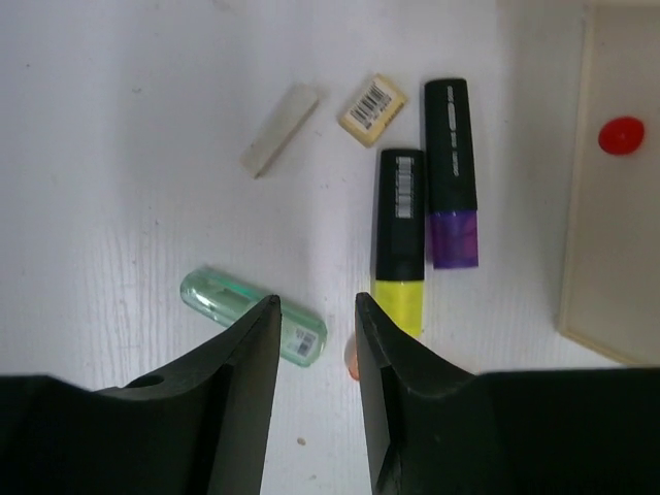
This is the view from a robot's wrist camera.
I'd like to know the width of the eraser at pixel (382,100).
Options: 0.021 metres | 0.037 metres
0.021 metres
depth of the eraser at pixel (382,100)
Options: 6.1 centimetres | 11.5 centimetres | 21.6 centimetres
21.6 centimetres
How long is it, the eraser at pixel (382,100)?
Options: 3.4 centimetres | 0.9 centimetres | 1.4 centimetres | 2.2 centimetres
3.4 centimetres
